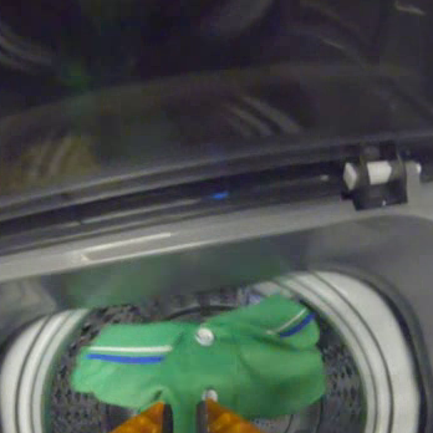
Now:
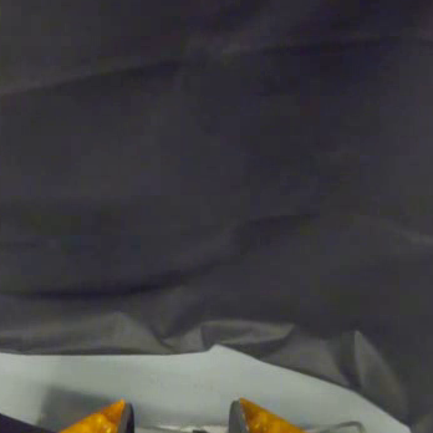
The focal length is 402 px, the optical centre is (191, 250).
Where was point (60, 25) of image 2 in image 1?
out of view
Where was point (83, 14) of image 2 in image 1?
out of view
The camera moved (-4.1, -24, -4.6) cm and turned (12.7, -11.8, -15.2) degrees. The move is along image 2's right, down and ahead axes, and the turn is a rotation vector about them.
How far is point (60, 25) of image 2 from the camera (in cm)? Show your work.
Same point in image 1: out of view, so can't triangulate
Estimated depth ≈ 29.1 cm
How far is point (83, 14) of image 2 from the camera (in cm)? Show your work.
Same point in image 1: out of view, so can't triangulate
Estimated depth ≈ 28.3 cm
